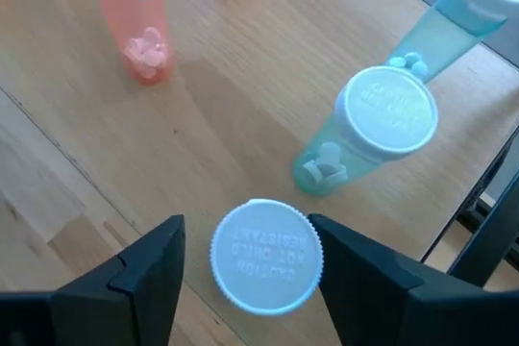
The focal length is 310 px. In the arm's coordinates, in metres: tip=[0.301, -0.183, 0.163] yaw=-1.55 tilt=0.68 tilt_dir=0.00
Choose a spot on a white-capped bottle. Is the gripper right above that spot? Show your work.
White-capped bottle: at (266, 259)
Going straight down, the gripper lands at: (252, 226)
Gap right in the picture ≈ 0.000 m
Gap up in the picture ≈ -0.013 m
Picture right, in the arm's axes = (cos(yaw), sin(yaw)) = (cos(-1.55), sin(-1.55)) = (0.021, -1.000)
Picture up, in the arm's axes = (-sin(yaw), cos(yaw)) = (1.000, 0.021)
Move = gap right × picture right + gap up × picture up = 0.000 × (0.021, -1.000) + (-0.013) × (1.000, 0.021) = (-0.013, 0.000) m
Target = tip + move = (0.301, -0.183) + (-0.013, 0.000) = (0.288, -0.183) m
Length of the move = √((-0.013)² + 0.000²) = 0.013 m
Lined up (within 0.02 m)? 0.013 < 0.02, so yes
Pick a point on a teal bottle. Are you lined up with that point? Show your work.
Teal bottle: at (380, 121)
Going straight down, the gripper lands at: (252, 226)
Gap right in the picture ≈ 0.031 m
Gap up in the picture ≈ 0.023 m
Picture right, in the arm's axes = (cos(yaw), sin(yaw)) = (cos(-1.55), sin(-1.55)) = (0.021, -1.000)
Picture up, in the arm's axes = (-sin(yaw), cos(yaw)) = (1.000, 0.021)
Move = gap right × picture right + gap up × picture up = 0.031 × (0.021, -1.000) + 0.023 × (1.000, 0.021) = (0.024, -0.031) m
Target = tip + move = (0.301, -0.183) + (0.024, -0.031) = (0.325, -0.214) m
Length of the move = √(0.024² + (-0.031)²) = 0.039 m
Lined up (within 0.02 m)? 0.039 ≥ 0.02, so no
